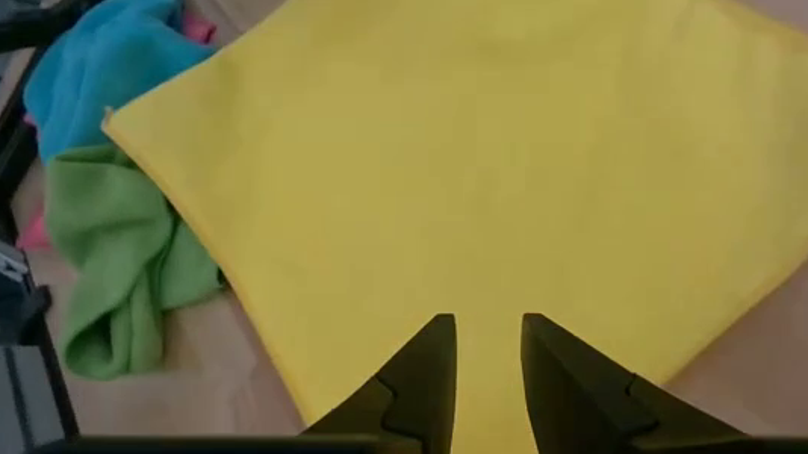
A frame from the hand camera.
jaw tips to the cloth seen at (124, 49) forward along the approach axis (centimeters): 30
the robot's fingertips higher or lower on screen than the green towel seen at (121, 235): lower
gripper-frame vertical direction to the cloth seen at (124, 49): up
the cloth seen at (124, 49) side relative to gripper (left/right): left
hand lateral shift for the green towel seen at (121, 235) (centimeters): left 26
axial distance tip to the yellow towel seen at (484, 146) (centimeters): 16
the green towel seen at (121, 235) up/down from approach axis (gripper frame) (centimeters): down 6
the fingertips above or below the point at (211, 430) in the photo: above
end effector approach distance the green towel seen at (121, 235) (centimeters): 25
